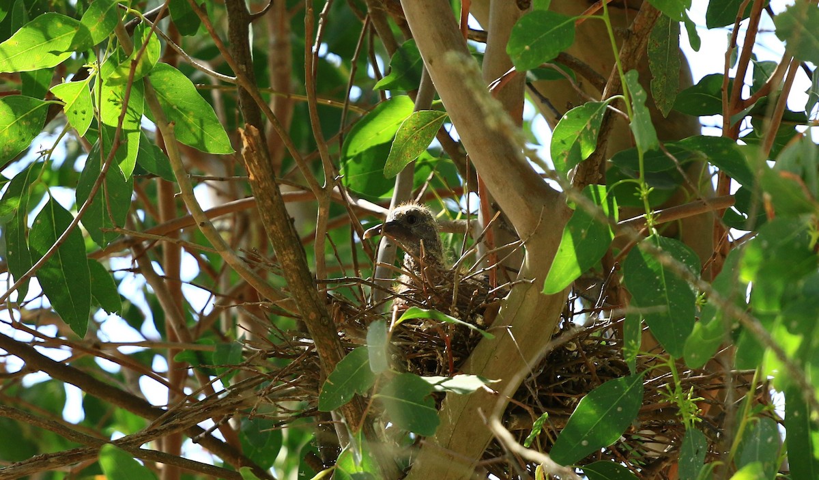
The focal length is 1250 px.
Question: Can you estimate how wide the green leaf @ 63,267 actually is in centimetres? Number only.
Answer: 4.3

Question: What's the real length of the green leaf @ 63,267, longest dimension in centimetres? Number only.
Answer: 11.9

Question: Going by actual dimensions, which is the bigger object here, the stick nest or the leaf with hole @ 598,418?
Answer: stick nest

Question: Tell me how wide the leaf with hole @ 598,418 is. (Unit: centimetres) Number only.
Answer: 4.0

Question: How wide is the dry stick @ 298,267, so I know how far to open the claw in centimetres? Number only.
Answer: 1.8

